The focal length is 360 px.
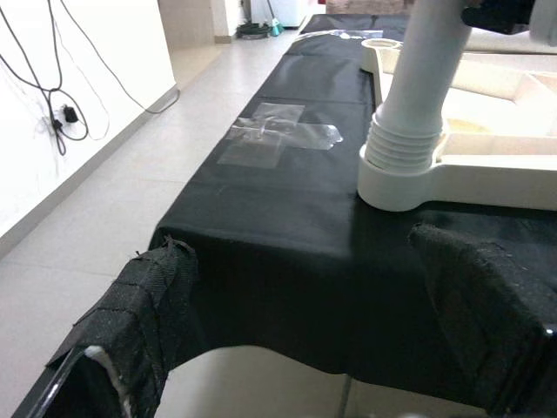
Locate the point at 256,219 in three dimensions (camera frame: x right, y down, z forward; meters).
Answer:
(-0.018, 0.008, 0.262)

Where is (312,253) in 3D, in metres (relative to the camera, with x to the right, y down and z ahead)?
(0.021, 0.030, 0.236)

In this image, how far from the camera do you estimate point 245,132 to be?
37.8 centimetres

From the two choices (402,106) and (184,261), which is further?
(402,106)

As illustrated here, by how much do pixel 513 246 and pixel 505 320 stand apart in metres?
0.206

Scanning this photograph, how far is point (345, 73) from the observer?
53.3 centimetres

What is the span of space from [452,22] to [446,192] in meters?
0.124

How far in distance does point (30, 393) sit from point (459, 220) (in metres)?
0.263

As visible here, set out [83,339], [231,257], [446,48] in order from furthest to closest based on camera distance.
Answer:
[231,257] → [446,48] → [83,339]

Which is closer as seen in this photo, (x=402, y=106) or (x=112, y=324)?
(x=112, y=324)

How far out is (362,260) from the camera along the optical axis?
229 mm

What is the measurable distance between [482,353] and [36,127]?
5.145 ft

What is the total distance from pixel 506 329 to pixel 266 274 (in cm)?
19.3

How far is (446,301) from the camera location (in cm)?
8.6

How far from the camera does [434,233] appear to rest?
9.6cm

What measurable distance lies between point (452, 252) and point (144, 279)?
0.071 meters

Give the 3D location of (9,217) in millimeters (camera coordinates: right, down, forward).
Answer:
(-943, 29, 1218)

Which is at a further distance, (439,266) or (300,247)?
(300,247)

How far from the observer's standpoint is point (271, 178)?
306 millimetres

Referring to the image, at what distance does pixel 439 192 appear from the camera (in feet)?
0.869

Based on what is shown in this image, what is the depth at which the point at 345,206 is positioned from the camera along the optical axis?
27.3 centimetres

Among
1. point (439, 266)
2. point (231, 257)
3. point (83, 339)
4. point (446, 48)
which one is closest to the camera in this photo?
point (83, 339)

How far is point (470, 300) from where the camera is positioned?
0.076m
